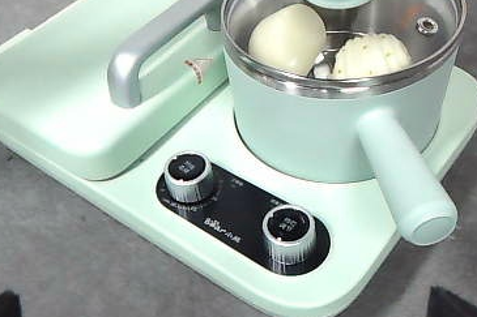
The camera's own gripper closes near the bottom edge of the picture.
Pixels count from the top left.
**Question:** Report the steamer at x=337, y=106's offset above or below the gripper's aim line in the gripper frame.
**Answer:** down by 2.1 cm

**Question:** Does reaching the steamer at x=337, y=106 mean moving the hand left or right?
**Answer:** right

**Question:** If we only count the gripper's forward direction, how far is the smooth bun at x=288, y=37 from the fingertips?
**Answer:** 31.9 cm

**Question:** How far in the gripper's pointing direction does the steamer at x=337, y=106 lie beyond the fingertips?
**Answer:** 23.8 cm

